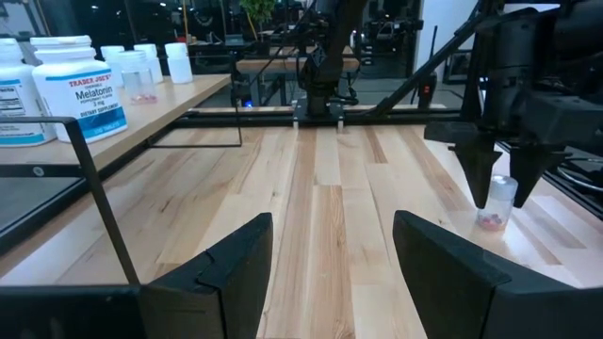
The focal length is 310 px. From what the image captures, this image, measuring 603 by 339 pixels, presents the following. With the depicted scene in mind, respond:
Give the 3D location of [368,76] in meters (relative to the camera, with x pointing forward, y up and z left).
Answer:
(3.423, 1.082, -0.723)

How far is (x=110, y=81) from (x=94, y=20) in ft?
12.886

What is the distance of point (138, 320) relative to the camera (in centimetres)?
3.7

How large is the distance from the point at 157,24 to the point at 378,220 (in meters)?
3.729

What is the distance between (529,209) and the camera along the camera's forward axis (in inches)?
16.08

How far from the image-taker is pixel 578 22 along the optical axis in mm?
269

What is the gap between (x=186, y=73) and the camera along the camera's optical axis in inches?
20.06

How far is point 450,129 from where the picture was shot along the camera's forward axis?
0.318m

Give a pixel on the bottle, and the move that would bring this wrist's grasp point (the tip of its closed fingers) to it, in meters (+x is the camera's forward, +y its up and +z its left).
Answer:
(497, 202), offset (0.249, -0.016, -0.218)

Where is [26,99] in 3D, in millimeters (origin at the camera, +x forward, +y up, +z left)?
(249, 61, 229)

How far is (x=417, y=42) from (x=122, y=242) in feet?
11.378

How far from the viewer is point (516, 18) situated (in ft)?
1.009

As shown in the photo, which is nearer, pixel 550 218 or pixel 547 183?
pixel 550 218

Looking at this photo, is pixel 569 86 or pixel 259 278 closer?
pixel 259 278

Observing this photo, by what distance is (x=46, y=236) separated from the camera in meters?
0.391

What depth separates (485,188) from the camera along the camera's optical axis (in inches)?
13.73

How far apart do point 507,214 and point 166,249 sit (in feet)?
1.344
